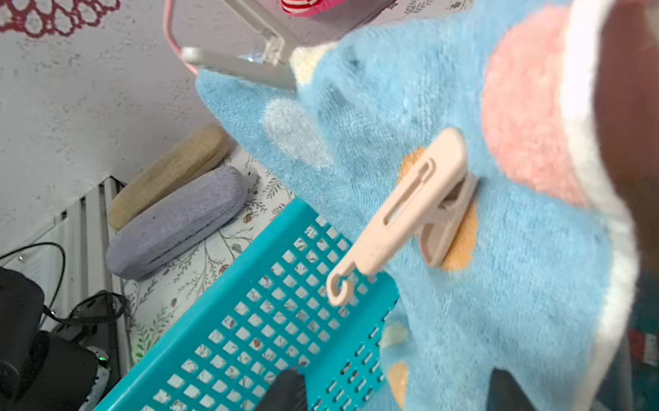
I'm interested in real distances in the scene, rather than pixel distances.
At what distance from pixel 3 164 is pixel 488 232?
2.261 ft

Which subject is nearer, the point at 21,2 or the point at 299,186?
the point at 299,186

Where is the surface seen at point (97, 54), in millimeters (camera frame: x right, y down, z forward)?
(-297, -188, 599)

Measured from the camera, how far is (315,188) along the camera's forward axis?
232 millimetres

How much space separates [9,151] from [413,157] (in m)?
0.651

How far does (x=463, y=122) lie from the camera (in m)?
0.115

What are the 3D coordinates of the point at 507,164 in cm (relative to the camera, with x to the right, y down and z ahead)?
(4.1, -0.9, 9.3)

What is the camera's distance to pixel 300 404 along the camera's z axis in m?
0.099

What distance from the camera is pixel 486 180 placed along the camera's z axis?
0.392 ft

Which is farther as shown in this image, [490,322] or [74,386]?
[74,386]

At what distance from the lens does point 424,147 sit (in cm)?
13.5

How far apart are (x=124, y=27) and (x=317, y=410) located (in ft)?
1.669

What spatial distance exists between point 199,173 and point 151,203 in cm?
6.2

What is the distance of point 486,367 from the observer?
0.471 feet

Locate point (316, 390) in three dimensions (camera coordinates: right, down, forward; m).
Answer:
(-0.006, 0.126, 0.346)

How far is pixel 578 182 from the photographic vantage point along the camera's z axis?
0.078 metres

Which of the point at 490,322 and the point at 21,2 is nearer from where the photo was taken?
the point at 490,322

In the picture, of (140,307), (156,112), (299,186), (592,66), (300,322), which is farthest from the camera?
(156,112)

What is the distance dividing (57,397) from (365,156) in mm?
374

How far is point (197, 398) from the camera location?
0.312 metres

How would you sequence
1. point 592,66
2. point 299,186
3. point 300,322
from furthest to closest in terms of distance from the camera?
point 300,322 → point 299,186 → point 592,66

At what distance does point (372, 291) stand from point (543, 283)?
249mm

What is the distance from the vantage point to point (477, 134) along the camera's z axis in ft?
0.346
